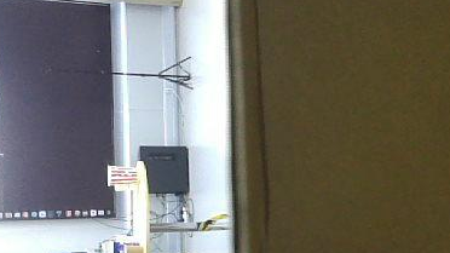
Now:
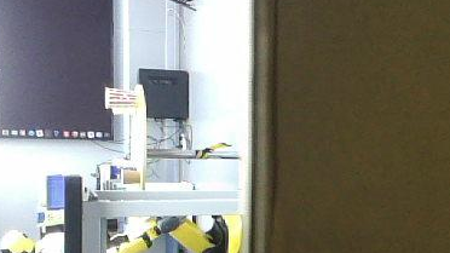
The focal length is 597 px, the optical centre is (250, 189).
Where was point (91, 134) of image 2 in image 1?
[93, 213]
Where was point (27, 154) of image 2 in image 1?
[29, 235]
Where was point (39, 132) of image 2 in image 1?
[42, 213]
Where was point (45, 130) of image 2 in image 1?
[47, 210]
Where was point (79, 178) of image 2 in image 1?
out of view
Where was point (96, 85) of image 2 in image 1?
[97, 164]
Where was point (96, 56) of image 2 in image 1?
[97, 136]
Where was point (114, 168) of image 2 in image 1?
[117, 245]
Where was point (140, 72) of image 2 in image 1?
[141, 149]
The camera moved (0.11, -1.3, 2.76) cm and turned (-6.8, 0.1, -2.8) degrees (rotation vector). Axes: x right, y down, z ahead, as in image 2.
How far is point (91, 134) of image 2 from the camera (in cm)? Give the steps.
Same point in image 1: (93, 213)
Lens distortion: small
Without the rotation = (93, 213) rotated by (6.8, -0.1, 2.8) degrees = (92, 134)
Disparity in x = 92 - 91 = 1 px, too small to triangulate
Depth: about 533.5 cm
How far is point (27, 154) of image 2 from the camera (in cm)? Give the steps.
Same point in image 1: (29, 235)
Lens distortion: small
Without the rotation = (29, 235) rotated by (6.8, -0.1, 2.8) degrees = (28, 153)
Disparity in x = 28 - 27 = 1 px, too small to triangulate
Depth: about 525.0 cm
